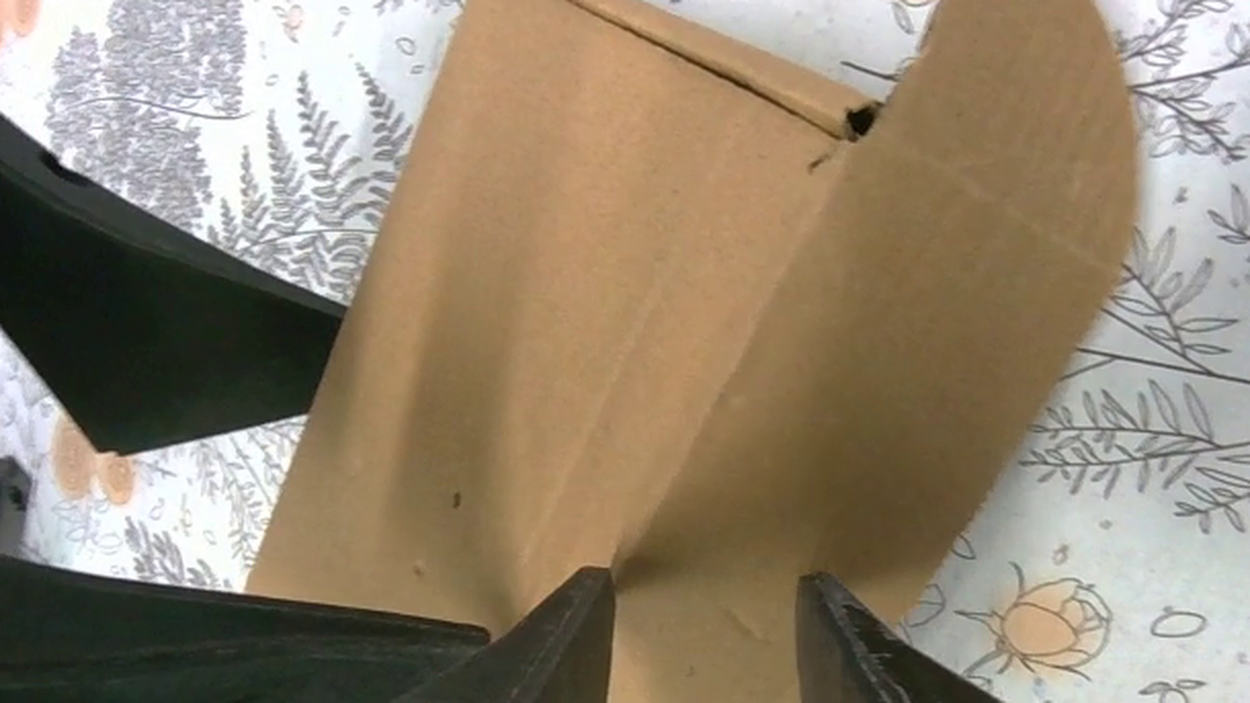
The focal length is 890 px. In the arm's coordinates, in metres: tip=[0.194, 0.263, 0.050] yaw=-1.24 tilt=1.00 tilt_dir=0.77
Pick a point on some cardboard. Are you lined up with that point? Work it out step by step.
Cardboard: at (714, 324)
Going straight down, the gripper lands at: (712, 590)
Offset right in the picture ~ 0.005 m
Offset up in the picture ~ 0.044 m
Picture right, in the arm's axes = (cos(yaw), sin(yaw)) = (cos(-1.24), sin(-1.24)) = (0.325, -0.946)
Picture up, in the arm's axes = (-sin(yaw), cos(yaw)) = (0.946, 0.325)
Move = offset right * picture right + offset up * picture up = 0.005 * (0.325, -0.946) + 0.044 * (0.946, 0.325) = (0.043, 0.010) m
New position = tip + move = (0.194, 0.263) + (0.043, 0.010) = (0.237, 0.273) m
Distance to move = sqrt(0.043**2 + 0.010**2) = 0.044 m
Lined up (within 0.02 m)? 0.044 >= 0.02, so no
